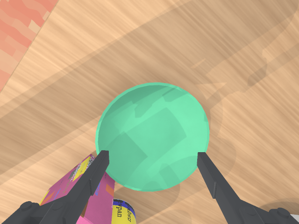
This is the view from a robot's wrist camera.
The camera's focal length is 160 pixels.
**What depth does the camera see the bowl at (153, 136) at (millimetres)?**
212

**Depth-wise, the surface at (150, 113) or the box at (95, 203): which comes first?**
box at (95, 203)

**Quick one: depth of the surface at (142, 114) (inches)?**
8.0

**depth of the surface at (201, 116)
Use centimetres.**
19.6

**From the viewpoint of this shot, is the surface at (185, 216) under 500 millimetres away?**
yes

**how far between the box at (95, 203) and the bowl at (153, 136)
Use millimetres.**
98

